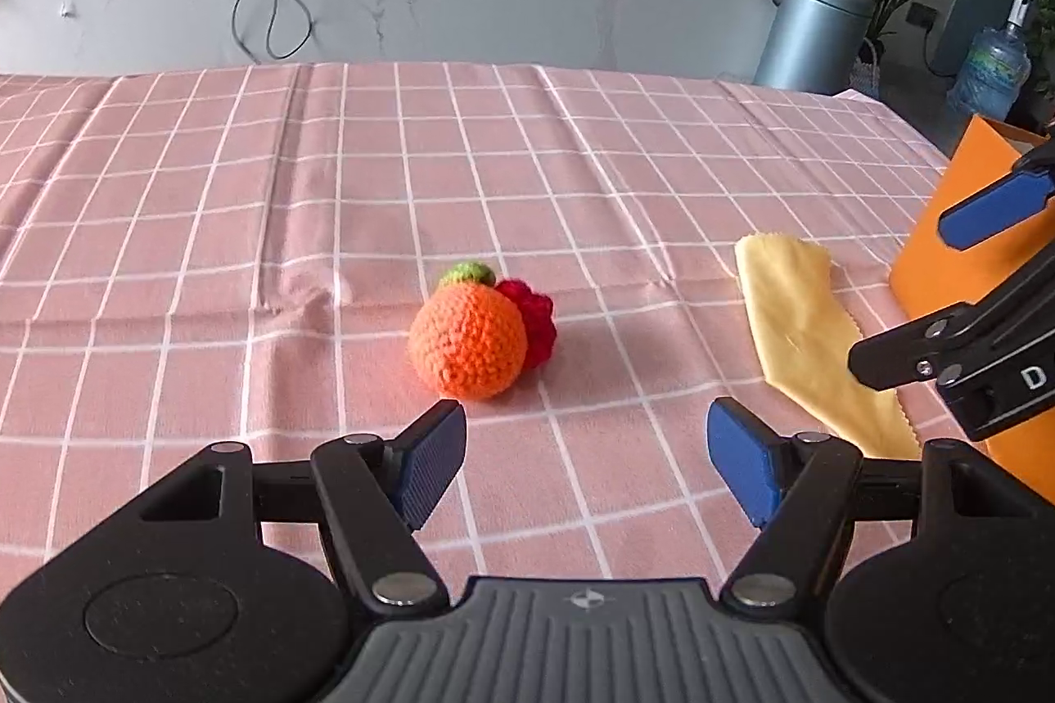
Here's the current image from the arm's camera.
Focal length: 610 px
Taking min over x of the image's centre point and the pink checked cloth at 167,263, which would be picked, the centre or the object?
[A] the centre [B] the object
B
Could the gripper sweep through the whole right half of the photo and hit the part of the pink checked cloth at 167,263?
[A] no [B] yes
A
